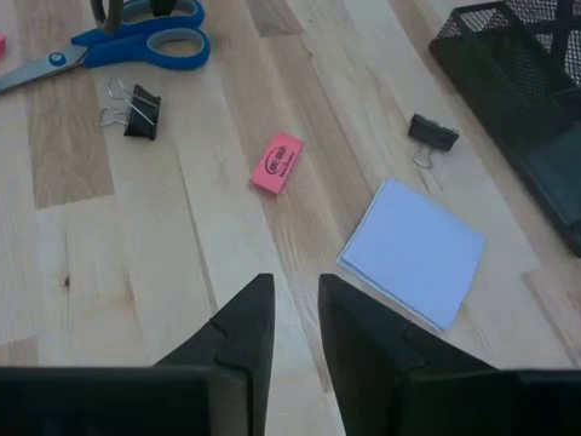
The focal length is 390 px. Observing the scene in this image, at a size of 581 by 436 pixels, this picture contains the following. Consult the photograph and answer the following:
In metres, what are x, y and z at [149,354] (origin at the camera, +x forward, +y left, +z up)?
(0.204, 0.075, -0.072)

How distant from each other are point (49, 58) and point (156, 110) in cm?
8.6

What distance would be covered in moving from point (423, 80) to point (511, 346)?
210 mm

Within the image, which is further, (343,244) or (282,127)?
(282,127)

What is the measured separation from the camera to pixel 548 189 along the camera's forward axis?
30.5 centimetres

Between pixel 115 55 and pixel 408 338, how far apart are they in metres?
0.283

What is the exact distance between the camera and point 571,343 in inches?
10.19

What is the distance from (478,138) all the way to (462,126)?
0.015 m

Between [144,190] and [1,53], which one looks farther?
[1,53]

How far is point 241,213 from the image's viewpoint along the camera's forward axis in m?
0.248

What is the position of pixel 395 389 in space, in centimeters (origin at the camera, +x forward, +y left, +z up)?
(6.2, -1.6, -2.6)

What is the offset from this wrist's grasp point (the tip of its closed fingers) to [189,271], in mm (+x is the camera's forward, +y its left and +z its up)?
(117, 61, -12)

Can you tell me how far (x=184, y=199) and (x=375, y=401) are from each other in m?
0.198

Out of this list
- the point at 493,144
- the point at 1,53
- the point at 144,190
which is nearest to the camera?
the point at 144,190

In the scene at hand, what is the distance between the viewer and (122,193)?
23.7 centimetres

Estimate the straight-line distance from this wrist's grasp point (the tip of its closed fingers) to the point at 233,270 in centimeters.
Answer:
12.8

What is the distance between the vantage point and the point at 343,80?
0.314 metres

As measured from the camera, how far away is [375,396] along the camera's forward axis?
0.228 feet

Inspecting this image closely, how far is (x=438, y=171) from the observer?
295 millimetres

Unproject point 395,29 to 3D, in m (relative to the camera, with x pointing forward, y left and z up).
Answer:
(0.352, -0.091, 0.165)

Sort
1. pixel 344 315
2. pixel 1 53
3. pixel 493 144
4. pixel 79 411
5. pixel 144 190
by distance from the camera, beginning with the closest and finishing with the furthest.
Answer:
1. pixel 79 411
2. pixel 344 315
3. pixel 144 190
4. pixel 1 53
5. pixel 493 144

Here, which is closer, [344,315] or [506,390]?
[506,390]

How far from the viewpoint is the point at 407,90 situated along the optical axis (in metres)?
0.324

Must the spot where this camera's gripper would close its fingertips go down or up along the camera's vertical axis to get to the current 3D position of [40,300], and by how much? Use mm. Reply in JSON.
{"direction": "down", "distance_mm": 26}

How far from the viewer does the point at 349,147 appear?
0.945 feet

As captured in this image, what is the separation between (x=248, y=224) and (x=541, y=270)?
0.200m

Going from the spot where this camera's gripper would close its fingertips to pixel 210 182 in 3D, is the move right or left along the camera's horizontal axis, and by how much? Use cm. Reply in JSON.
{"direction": "left", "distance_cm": 5.4}
